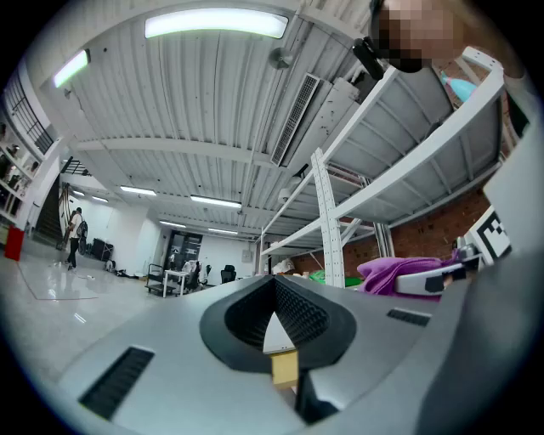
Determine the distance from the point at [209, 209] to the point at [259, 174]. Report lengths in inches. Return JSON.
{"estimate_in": 101.0}
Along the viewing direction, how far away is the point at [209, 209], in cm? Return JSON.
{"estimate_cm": 416.3}
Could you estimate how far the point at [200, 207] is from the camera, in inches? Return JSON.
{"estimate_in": 158.7}
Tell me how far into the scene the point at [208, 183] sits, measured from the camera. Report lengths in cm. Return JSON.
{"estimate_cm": 287.2}
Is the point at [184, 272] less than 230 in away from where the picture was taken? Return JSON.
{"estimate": true}
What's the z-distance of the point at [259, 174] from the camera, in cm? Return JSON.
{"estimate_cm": 257.3}
